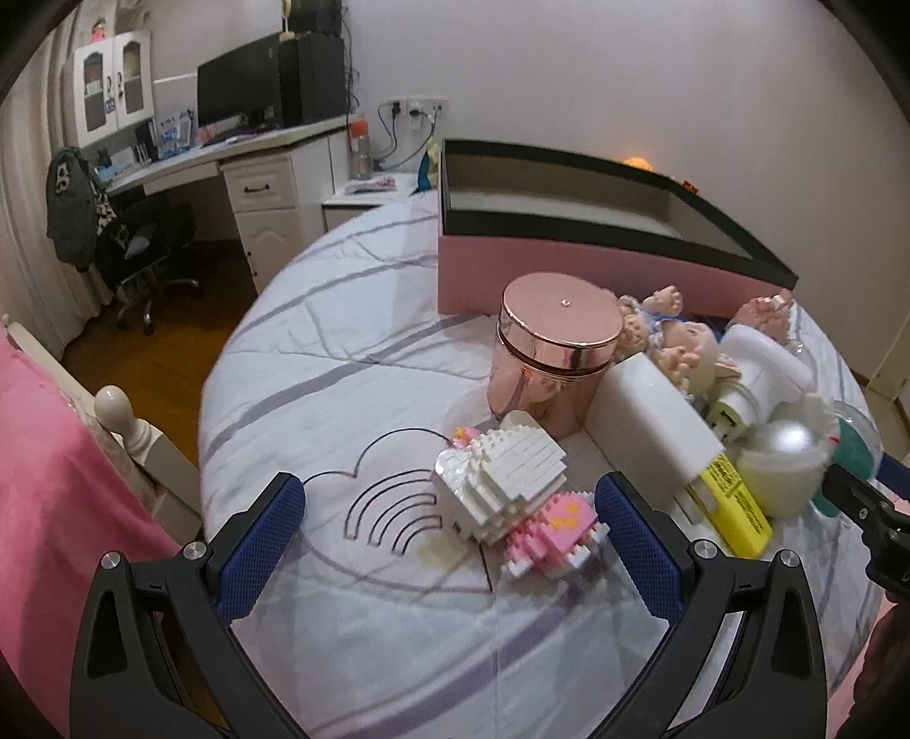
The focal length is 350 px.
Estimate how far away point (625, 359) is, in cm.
11.4
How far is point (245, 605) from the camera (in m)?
0.062
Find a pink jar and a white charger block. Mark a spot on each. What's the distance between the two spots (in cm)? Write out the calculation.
Pink jar: pixel (561, 324), depth: about 10.8 cm
White charger block: pixel (649, 432), depth: about 10.0 cm
Difference across the image: about 4.6 cm
Depth difference = 10.8 - 10.0 = 0.8 cm
Straight-line distance = sqrt(difference across the image^2 + depth difference^2) = sqrt(4.6^2 + 0.8^2) = 4.7 cm
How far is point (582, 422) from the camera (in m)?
0.132
